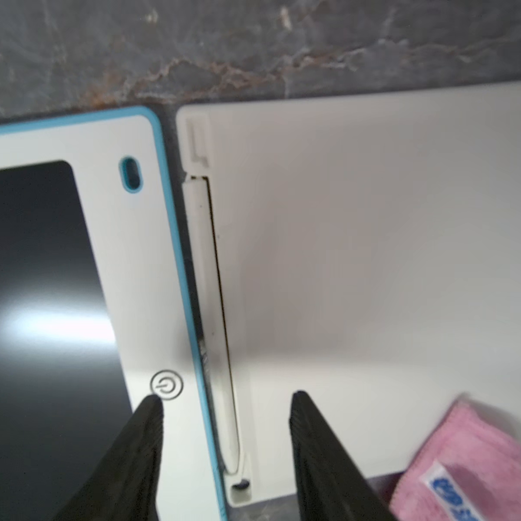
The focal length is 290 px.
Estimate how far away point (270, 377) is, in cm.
11.6
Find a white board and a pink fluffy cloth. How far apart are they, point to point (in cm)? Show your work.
White board: at (430, 245), depth ≈ 10.7 cm
Pink fluffy cloth: at (491, 467), depth ≈ 12.6 cm
Gap across the image ≈ 9.7 cm
Depth gap = 12.6 - 10.7 = 1.9 cm
Straight-line distance = sqrt(gap across the image^2 + depth gap^2) = sqrt(9.7^2 + 1.9^2) = 9.9 cm
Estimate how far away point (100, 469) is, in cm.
6.4
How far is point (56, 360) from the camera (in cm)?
10.6
